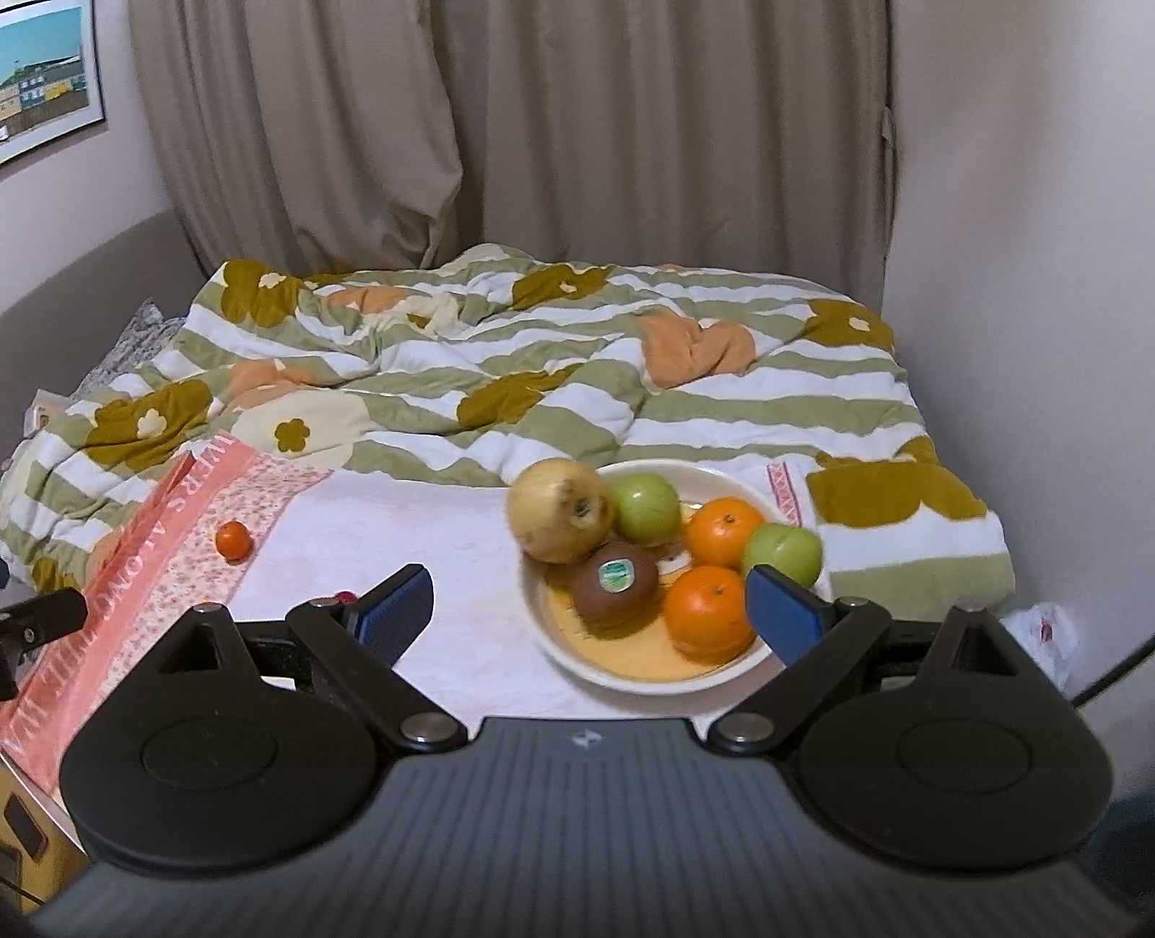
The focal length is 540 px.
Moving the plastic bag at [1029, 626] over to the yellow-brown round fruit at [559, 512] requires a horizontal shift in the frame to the left.
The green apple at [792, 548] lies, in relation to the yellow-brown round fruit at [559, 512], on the right side of it in the image.
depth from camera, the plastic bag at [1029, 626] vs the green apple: farther
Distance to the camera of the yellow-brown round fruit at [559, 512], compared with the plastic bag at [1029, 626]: closer.
